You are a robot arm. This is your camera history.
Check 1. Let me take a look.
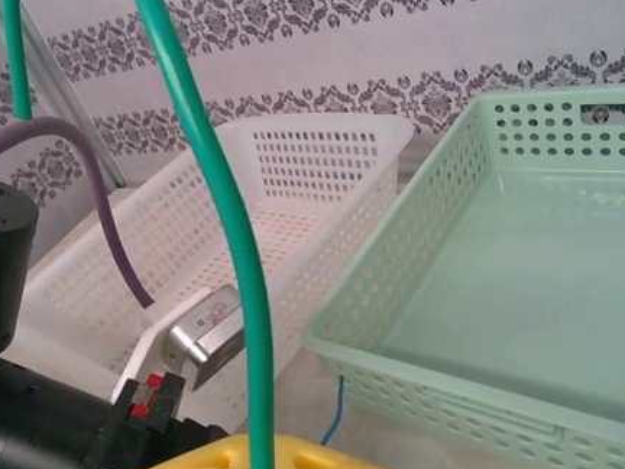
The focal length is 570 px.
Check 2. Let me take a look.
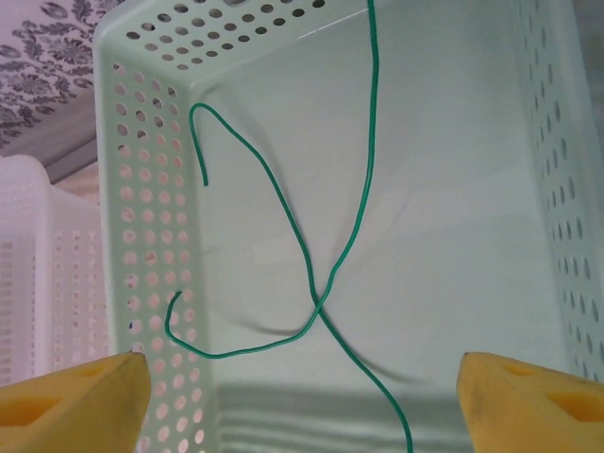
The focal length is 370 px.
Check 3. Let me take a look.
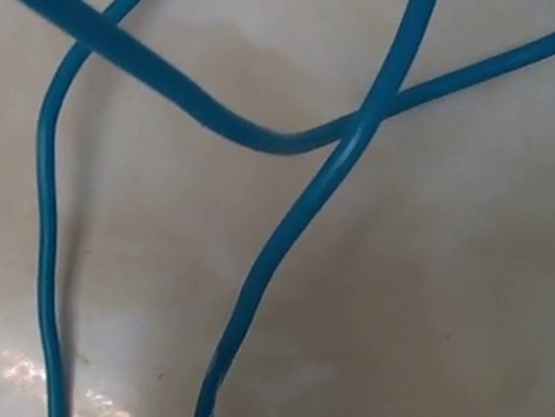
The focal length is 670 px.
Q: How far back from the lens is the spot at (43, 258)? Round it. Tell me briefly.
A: Close to 11 centimeters.
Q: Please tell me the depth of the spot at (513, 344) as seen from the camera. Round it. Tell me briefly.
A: Roughly 10 centimeters from the viewpoint.
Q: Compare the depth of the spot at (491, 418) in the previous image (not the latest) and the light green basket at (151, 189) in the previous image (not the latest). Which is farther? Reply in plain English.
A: Looks like the light green basket at (151, 189) in the previous image (not the latest).
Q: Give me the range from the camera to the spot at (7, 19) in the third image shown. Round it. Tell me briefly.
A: 11 centimeters.
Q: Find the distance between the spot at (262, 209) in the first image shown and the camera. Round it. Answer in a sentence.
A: I'd say 67 centimeters.
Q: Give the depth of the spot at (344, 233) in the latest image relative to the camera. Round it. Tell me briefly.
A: 10 centimeters from the camera.
